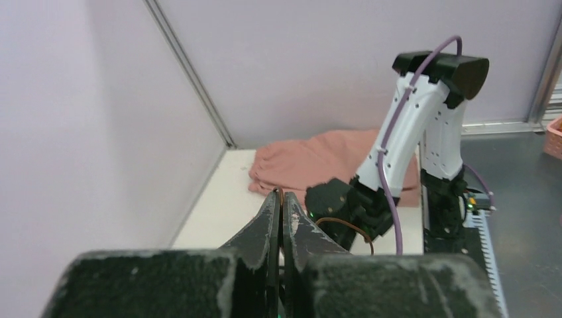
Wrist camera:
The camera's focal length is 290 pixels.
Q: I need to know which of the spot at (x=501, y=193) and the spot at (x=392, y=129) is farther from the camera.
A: The spot at (x=501, y=193)
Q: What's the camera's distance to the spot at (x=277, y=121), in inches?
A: 42.2 inches
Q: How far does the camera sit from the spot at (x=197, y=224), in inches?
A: 36.0 inches
